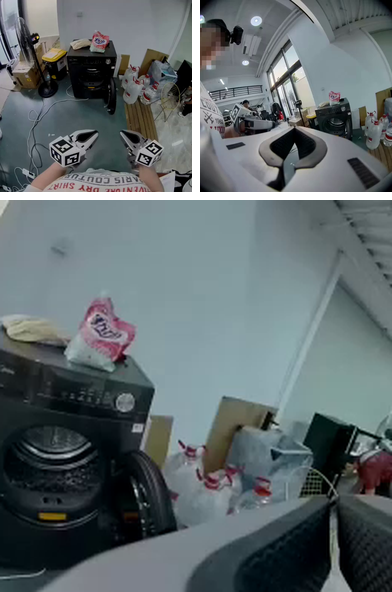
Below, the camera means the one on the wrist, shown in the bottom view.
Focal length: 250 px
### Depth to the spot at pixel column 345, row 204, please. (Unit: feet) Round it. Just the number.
5

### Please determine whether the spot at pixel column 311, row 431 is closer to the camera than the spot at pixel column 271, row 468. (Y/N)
N.

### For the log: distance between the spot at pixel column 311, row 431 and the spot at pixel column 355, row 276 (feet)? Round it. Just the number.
6

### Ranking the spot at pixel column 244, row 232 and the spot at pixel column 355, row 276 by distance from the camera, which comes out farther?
spot at pixel column 355, row 276

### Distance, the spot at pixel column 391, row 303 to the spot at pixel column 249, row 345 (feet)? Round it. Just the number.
7

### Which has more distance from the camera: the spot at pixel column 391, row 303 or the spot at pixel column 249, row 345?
spot at pixel column 391, row 303

